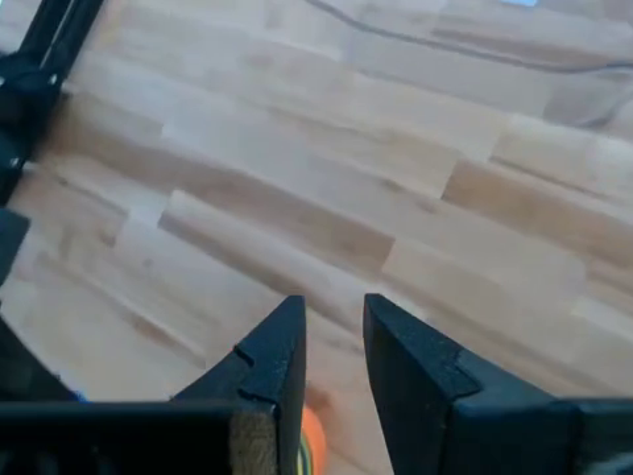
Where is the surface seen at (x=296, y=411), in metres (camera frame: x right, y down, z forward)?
(-0.004, 0.033, 0.081)

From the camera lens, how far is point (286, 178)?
1.325 feet

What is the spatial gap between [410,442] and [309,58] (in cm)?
40.3

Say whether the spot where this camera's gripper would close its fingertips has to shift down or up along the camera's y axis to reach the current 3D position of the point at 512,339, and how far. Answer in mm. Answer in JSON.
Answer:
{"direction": "down", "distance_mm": 58}

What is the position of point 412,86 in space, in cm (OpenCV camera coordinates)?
(8.4, -13.4, 38.2)

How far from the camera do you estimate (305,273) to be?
0.384 m

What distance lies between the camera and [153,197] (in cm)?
44.6

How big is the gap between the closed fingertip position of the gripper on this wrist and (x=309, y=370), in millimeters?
276

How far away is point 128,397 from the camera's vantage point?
0.416 metres

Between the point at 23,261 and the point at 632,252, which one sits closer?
the point at 632,252

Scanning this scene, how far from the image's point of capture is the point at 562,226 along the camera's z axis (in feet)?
1.085

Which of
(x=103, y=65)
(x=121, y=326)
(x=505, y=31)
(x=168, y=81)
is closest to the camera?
(x=505, y=31)

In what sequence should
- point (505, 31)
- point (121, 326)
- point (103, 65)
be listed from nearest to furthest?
point (505, 31)
point (121, 326)
point (103, 65)

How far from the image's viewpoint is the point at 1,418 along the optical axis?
1.32 inches

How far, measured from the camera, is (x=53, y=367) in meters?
0.449

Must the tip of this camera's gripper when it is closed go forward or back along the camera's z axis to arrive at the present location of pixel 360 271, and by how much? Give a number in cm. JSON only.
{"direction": "forward", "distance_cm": 26.0}

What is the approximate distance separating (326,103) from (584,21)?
0.218 metres

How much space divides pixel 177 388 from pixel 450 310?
261 mm

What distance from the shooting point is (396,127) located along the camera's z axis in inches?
15.00

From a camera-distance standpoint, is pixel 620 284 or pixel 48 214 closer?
pixel 620 284

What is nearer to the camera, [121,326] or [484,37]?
[484,37]

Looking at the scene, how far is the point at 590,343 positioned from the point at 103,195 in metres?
0.477

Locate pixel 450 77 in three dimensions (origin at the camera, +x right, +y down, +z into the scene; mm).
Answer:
(115, -138, 374)

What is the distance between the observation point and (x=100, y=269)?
45.1 centimetres

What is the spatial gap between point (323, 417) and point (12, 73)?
510 mm

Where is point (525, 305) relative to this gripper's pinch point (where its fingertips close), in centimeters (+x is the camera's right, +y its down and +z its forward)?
(15.2, 3.3, 22.0)

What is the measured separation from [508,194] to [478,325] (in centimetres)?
10.6
